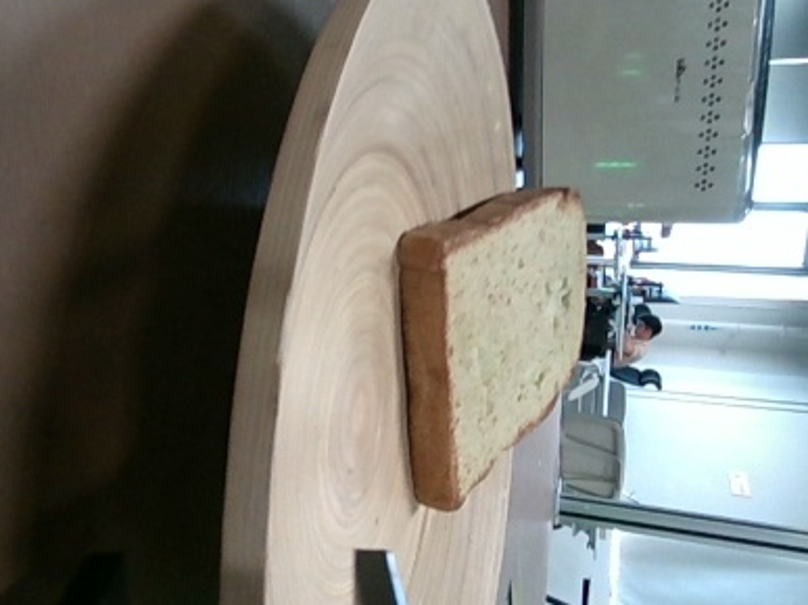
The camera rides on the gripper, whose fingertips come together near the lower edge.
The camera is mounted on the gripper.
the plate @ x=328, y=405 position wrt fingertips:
2cm right, 2cm up, 7cm forward.
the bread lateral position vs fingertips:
9cm right.
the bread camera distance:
31cm.
